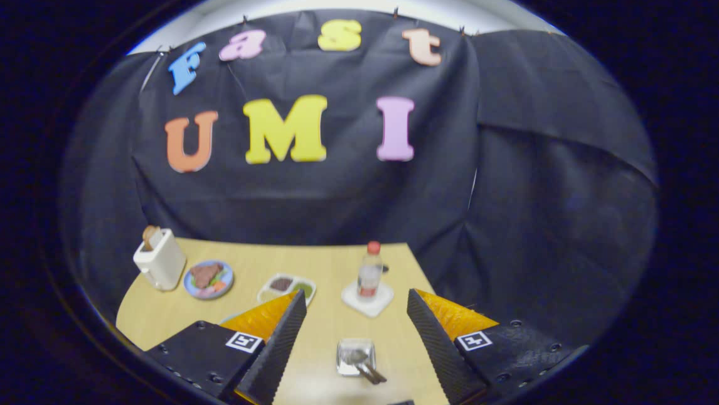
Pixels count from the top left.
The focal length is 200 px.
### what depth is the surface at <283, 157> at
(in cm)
Estimated at 69.1 cm.

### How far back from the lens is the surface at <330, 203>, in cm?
Close to 79.4 cm.

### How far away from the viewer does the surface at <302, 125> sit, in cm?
Approximately 65.7 cm.

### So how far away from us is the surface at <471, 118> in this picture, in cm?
Depth: 71.9 cm.

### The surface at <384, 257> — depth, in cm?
About 73.7 cm.

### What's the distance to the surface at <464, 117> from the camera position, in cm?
71.8 cm or so.

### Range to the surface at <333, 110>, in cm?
Roughly 65.3 cm from the viewpoint.

